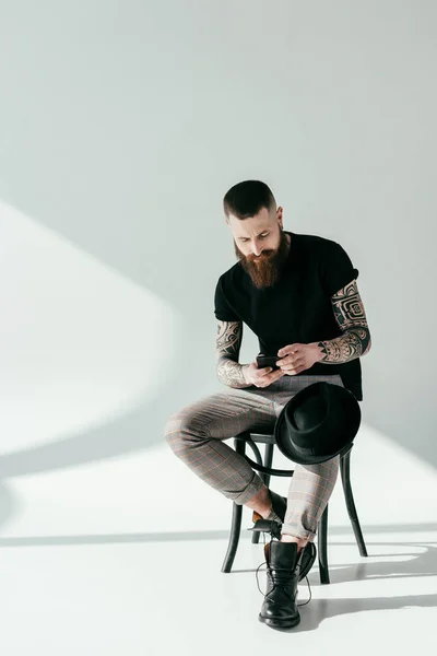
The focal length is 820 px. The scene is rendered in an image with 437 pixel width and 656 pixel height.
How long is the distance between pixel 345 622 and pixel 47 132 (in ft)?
9.67

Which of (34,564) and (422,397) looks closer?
(34,564)

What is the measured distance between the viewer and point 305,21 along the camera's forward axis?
4.20 meters

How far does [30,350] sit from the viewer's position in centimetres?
429

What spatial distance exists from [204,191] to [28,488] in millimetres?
1714

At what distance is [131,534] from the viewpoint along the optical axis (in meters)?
3.29

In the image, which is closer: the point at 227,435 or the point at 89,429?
the point at 227,435

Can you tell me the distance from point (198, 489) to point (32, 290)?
4.45ft

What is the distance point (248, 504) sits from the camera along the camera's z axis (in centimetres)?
269

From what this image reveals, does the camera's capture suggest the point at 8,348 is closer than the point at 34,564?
No

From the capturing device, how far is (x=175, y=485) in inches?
157

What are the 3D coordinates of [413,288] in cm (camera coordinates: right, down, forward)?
(98, -20, 413)

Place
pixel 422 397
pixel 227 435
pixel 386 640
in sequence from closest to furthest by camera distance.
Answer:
pixel 386 640 < pixel 227 435 < pixel 422 397

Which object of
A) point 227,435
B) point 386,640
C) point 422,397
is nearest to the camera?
point 386,640

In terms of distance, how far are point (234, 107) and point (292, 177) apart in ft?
1.55

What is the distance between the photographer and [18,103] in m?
4.28

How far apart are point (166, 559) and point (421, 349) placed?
1.82 m

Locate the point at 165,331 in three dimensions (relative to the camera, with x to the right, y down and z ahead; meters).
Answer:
(-0.27, 0.02, 4.23)

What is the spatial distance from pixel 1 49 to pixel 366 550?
307 cm

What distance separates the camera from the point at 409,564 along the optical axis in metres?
2.89

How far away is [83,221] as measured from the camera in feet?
14.0

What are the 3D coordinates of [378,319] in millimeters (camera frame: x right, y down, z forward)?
(809, -41, 4148)

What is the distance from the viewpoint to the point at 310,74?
4188 mm
